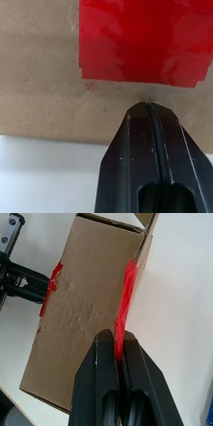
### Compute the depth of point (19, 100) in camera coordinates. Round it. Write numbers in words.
Ten centimetres

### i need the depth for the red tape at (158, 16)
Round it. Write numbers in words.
Six centimetres

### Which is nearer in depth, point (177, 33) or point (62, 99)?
Point (177, 33)

